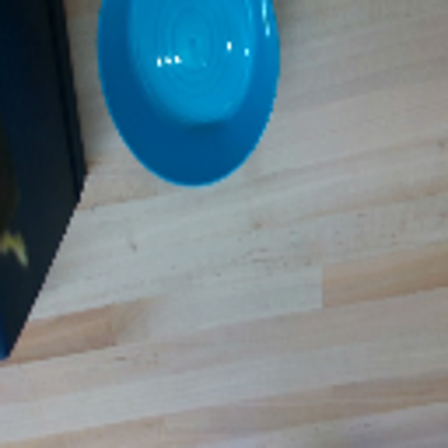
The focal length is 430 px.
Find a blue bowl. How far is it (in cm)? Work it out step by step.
Pixel: (187, 113)
Edges: (106, 92), (274, 92)
Span in the image = 274 − 106 = 168 px
Physical span ≈ 12.1 cm
Depth = focal length × physical span / span in the image = 430 × 12.1 / 168 = 31.0 cm
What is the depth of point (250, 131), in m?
0.32
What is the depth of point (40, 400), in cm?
41.6
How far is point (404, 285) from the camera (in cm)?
38.7
